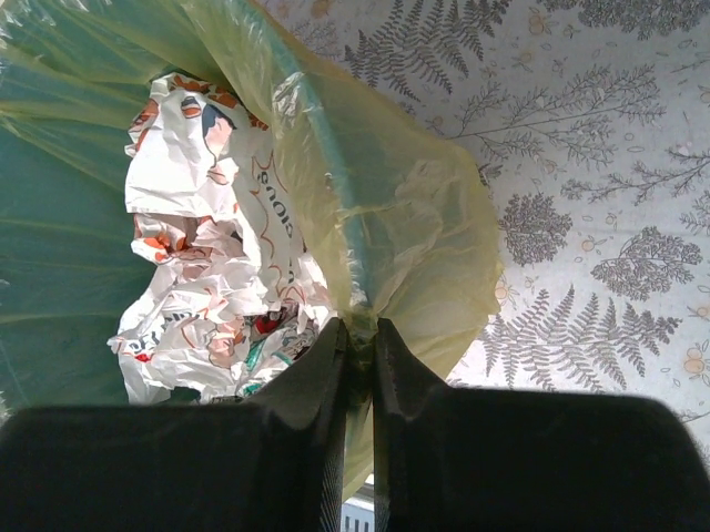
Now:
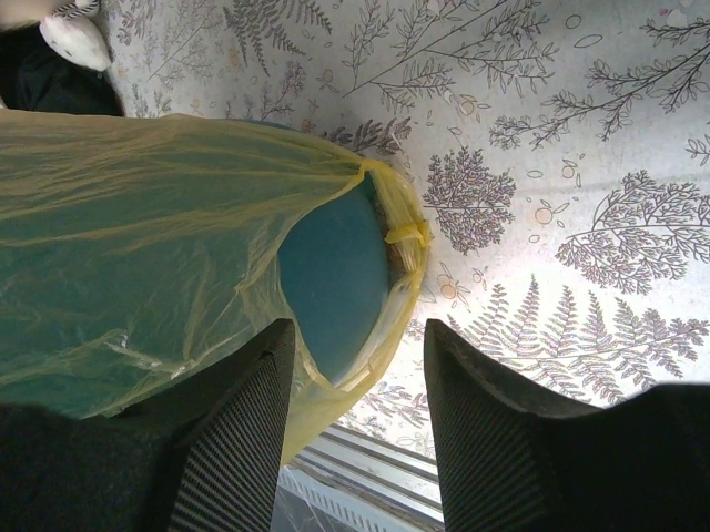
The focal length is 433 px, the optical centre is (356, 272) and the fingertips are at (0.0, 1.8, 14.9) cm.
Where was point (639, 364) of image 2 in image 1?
[634, 347]
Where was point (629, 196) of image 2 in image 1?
[644, 240]
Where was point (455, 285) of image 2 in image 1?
[508, 288]
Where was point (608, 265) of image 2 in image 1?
[624, 281]
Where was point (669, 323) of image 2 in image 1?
[656, 319]
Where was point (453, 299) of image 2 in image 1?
[503, 299]
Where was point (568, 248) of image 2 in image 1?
[600, 268]
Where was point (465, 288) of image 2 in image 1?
[516, 291]
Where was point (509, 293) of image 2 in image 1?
[551, 296]
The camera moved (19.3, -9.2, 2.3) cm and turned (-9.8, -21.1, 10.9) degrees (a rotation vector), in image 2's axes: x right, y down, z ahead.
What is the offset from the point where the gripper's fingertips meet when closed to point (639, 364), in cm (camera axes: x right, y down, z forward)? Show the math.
Match in image 1: (634, 347)
Lens distortion: small
Corrected for the turn = (634, 347) rotated by (9.8, 21.1, -10.9) degrees = (951, 192)
Parallax in x = 951 - 639 = 312 px
Pixels from centre = 951 - 356 = 595 px
Depth = (focal length * move right - pixels from centre * move ahead) / parallax = (433 * 19.3 - 595 * 2.3) / 312 = (8356.9 - 1368.5) / 312 = 6988.4 / 312 = 22.4 cm
Right of the camera ≈ 14.9 cm
Down from the camera ≈ 4.8 cm
From the fingertips = (right, down, depth) - fingertips = (14.9, 4.8, 22.4) - (0.0, 1.8, 14.9) = (14.9, 3.0, 7.5) cm
Between the fingers? no
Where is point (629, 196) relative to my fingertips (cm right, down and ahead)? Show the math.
Match in image 1: (644, 240)
Lens distortion: small
Corrected for the turn = (644, 240) rotated by (9.8, 21.1, -10.9) degrees = (967, 28)
Parallax in x = 967 - 629 = 338 px
Pixels from centre = 967 - 356 = 611 px
Depth = (focal length * move right - pixels from centre * move ahead) / parallax = (433 * 19.3 - 611 * 2.3) / 338 = (8356.9 - 1405.3) / 338 = 6951.6 / 338 = 20.6 cm
Right of the camera ≈ 13.2 cm
Down from the camera ≈ -3.6 cm
From the fingertips = (right, down, depth) - fingertips = (13.2, -3.6, 20.6) - (0.0, 1.8, 14.9) = (13.2, -5.4, 5.7) cm
Between the fingers? no
